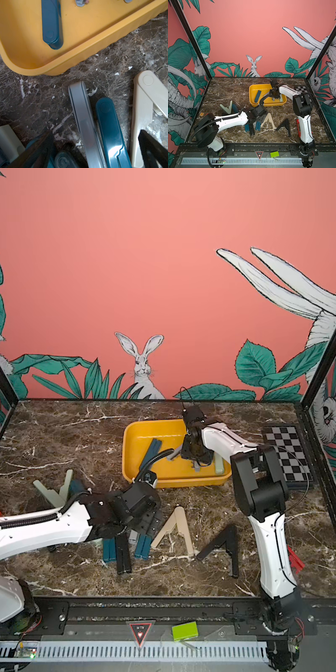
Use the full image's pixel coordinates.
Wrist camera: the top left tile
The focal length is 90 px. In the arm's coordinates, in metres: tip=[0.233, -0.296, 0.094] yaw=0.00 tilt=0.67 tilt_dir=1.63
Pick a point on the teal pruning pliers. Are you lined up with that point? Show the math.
Teal pruning pliers: pixel (51, 24)
Where the gripper would land if lowered straight down: (96, 122)
Offset right in the picture ~ -0.084 m
Offset up in the picture ~ 0.166 m
Picture right, in the arm's axes = (cos(yaw), sin(yaw)) = (cos(0.00), sin(0.00)) = (1.000, 0.000)
Picture up, in the arm's axes = (-sin(yaw), cos(yaw)) = (0.000, 1.000)
Move = offset right * picture right + offset up * picture up = -0.084 * (1.000, 0.000) + 0.166 * (0.000, 1.000) = (-0.084, 0.166) m
New position = tip + move = (0.233, -0.296) + (-0.084, 0.166) = (0.149, -0.130) m
Length of the move = sqrt((-0.084)**2 + 0.166**2) = 0.186 m
Lined up (within 0.02 m)? 0.186 >= 0.02, so no
